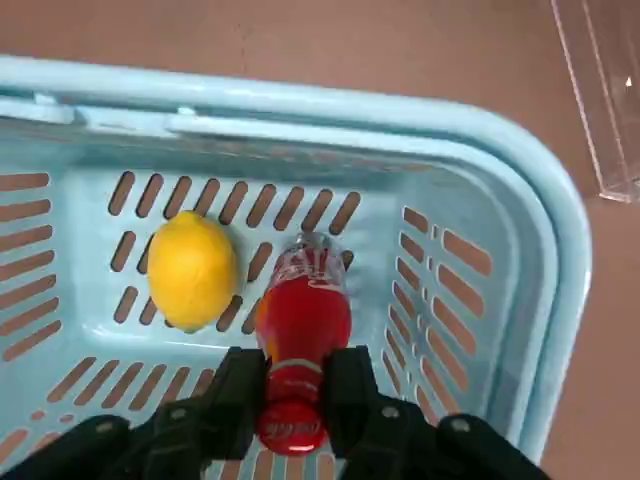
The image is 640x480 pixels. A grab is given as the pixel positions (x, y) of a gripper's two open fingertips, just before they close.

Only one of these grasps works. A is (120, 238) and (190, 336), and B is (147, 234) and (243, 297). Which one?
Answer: B

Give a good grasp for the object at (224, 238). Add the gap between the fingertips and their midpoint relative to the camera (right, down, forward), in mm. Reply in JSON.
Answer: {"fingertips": [[149, 223], [239, 308]], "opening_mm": 90, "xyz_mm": [-94, 17, 284]}

